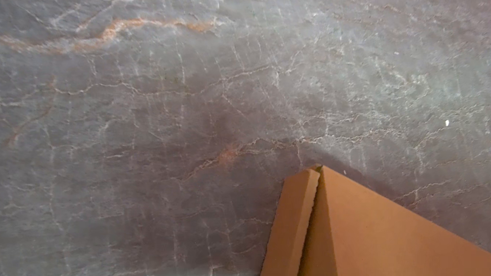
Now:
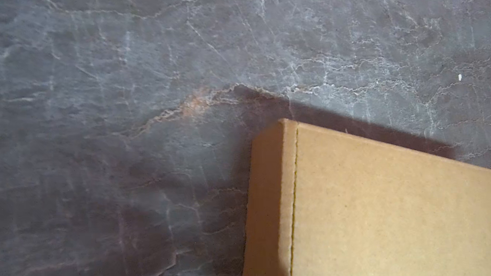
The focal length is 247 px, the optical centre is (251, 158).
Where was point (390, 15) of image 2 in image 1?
[381, 75]
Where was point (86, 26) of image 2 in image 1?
[156, 103]
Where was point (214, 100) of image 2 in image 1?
[241, 151]
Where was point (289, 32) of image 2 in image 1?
[297, 96]
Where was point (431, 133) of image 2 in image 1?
[421, 172]
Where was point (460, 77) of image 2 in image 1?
[447, 123]
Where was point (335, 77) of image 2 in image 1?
[335, 128]
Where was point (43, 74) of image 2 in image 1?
[128, 138]
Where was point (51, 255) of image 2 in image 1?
[130, 264]
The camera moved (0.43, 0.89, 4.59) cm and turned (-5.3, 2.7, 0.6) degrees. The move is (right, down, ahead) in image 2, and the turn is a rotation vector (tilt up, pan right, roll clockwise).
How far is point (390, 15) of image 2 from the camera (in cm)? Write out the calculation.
Same point in image 1: (381, 75)
Lens distortion: small, but non-square pixels can throw off triangulation
Depth ≈ 21.6 cm
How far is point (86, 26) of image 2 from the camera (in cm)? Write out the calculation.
Same point in image 1: (156, 103)
Lens distortion: small, but non-square pixels can throw off triangulation
Depth ≈ 11.8 cm
